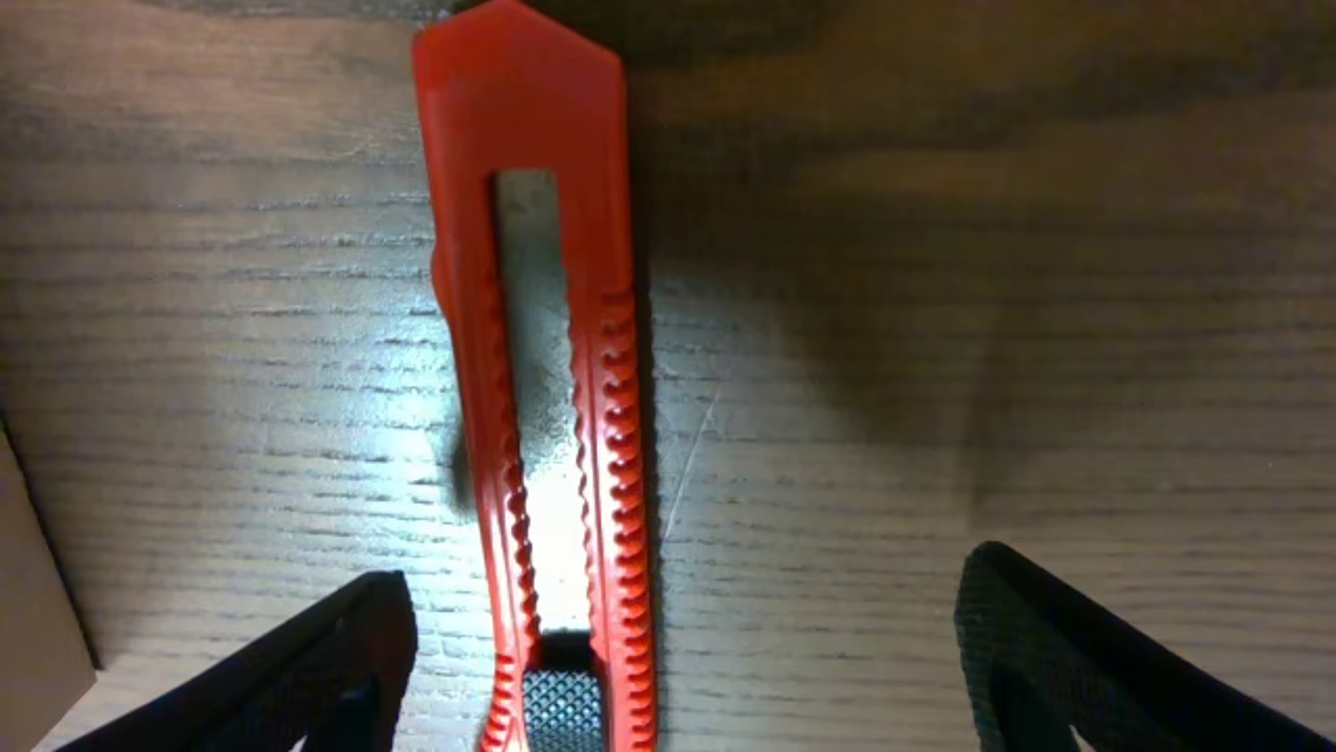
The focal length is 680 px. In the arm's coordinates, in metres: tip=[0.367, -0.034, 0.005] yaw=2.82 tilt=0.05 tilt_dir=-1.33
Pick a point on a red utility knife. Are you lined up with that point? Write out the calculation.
Red utility knife: pixel (522, 86)
Spot straight below the gripper: (664, 553)
Offset right in the image ≈ -0.016 m
Offset up in the image ≈ 0.070 m
Image right, in the arm's axes = (cos(yaw), sin(yaw)) = (cos(2.82), sin(2.82)) = (-0.949, 0.316)
Image up, in the arm's axes = (-sin(yaw), cos(yaw)) = (-0.316, -0.949)
Move = offset right * image right + offset up * image up = -0.016 * (-0.949, 0.316) + 0.070 * (-0.316, -0.949) = (-0.007, -0.071) m
Goal = tip + move = (0.367, -0.034) + (-0.007, -0.071) = (0.360, -0.105) m
Length of the move = sqrt((-0.007)^2 + (-0.071)^2) = 0.071 m
Lined up (within 0.02 m)? 0.071 >= 0.02, so no
